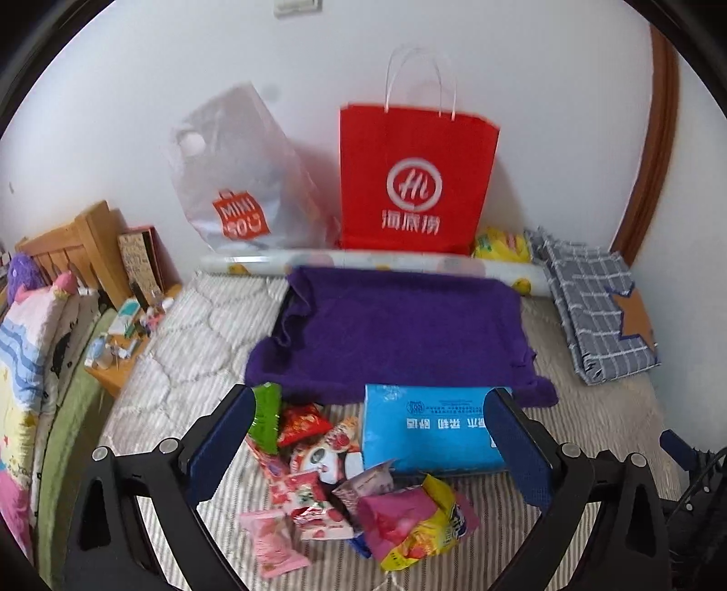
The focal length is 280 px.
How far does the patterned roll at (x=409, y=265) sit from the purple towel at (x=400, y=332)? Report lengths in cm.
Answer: 11.3 centimeters
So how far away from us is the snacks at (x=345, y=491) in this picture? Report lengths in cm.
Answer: 17.3 centimeters
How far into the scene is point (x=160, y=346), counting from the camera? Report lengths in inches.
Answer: 13.6 inches
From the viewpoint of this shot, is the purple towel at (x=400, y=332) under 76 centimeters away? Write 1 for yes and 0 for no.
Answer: 1
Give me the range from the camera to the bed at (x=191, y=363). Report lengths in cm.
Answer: 33.2 centimeters
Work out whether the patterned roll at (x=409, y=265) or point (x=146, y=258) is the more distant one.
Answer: point (x=146, y=258)
